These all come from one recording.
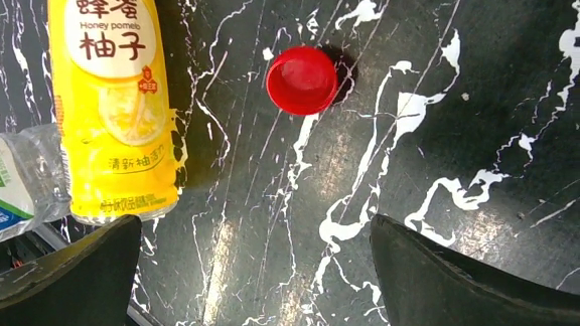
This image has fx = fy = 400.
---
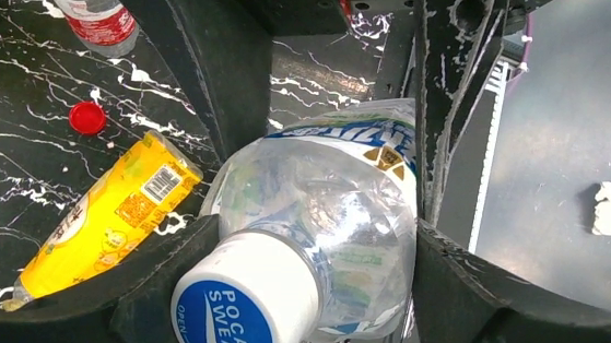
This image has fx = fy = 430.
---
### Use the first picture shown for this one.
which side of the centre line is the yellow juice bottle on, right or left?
left

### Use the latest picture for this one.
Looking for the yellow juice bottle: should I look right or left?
left

